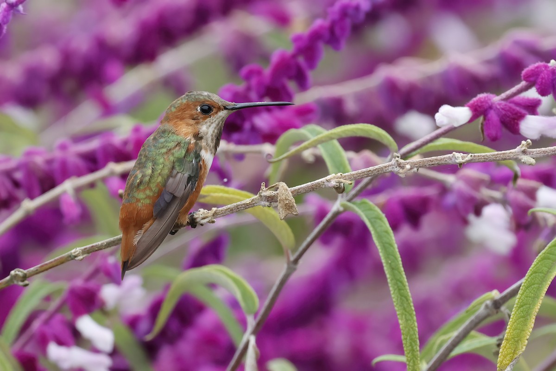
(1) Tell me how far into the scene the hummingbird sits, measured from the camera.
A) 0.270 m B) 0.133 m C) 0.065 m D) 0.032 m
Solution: A)
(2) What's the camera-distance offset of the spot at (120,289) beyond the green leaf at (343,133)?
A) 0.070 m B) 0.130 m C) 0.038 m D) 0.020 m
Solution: A)
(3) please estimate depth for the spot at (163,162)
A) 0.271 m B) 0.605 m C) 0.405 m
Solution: A)
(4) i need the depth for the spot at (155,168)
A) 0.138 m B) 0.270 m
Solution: B)
